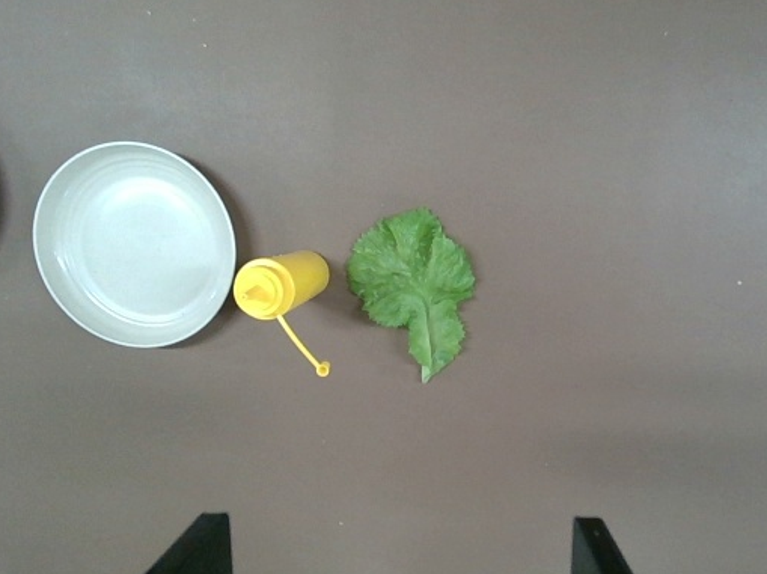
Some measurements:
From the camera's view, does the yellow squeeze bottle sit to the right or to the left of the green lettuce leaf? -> left
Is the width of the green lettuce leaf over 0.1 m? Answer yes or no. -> yes
